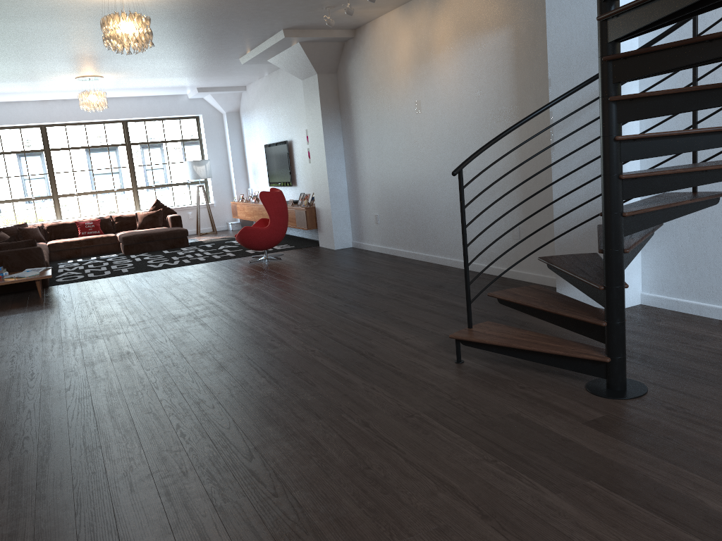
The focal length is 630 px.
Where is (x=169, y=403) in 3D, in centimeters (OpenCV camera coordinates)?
(-112, 78, 366)

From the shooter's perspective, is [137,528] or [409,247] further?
[409,247]

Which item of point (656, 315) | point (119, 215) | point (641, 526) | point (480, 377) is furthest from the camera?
point (119, 215)

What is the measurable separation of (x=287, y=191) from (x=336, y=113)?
291 cm

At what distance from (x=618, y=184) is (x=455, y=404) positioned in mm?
1371

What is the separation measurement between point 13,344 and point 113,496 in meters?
3.41

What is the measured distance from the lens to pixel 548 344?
11.6 feet

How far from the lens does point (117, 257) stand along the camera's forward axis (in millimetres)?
10851

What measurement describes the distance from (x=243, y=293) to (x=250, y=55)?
13.9ft

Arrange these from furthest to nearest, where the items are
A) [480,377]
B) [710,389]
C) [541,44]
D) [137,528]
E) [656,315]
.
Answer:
1. [541,44]
2. [656,315]
3. [480,377]
4. [710,389]
5. [137,528]

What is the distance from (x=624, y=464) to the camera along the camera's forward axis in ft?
8.27

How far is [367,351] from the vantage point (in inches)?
170

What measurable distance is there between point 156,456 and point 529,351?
6.77ft

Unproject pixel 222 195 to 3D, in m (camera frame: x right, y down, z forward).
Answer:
(-3.10, -1.68, 14.00)

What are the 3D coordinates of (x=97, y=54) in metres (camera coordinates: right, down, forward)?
(-3.52, -2.89, 8.36)

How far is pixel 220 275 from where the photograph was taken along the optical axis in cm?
799

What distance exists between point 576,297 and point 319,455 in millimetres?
3001

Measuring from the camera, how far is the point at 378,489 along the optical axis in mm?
2503

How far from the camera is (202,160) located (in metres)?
13.1

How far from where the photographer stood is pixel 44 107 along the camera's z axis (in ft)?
40.2

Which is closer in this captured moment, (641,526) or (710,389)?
(641,526)

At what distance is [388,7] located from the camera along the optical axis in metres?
7.23

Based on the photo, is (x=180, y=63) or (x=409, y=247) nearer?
(x=409, y=247)
